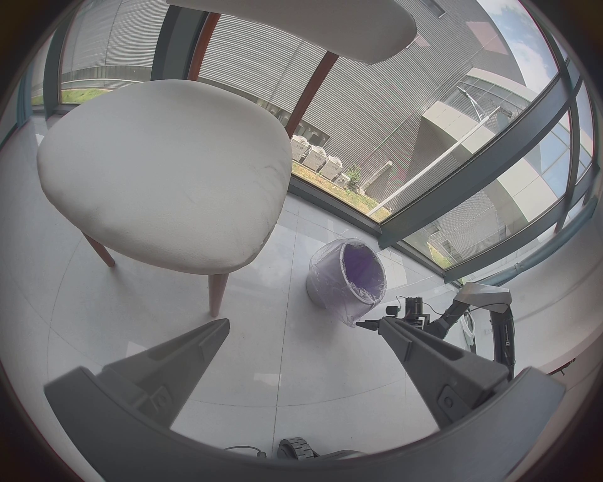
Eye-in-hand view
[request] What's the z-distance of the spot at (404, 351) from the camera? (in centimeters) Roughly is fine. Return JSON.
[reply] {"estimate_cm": 6}
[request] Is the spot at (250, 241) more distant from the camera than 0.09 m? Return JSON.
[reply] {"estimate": true}
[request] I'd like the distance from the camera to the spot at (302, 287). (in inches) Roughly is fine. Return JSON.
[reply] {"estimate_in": 25}
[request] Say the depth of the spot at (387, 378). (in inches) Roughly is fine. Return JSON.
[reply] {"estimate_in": 24}
